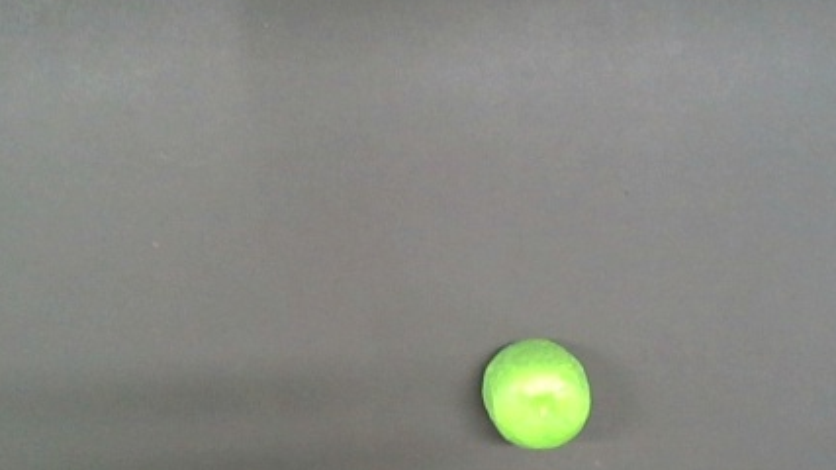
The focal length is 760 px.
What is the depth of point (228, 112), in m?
0.530
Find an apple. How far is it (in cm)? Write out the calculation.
Pixel: (537, 396)
Edge pixels: (536, 339), (536, 449)
Span in the image = 449 − 339 = 110 px
Actual span ≈ 7.5 cm
Distance = focal length × actual span / span in the image = 760 × 7.5 / 110 = 51.8 cm
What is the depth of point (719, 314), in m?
0.558
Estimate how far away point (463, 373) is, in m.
0.569
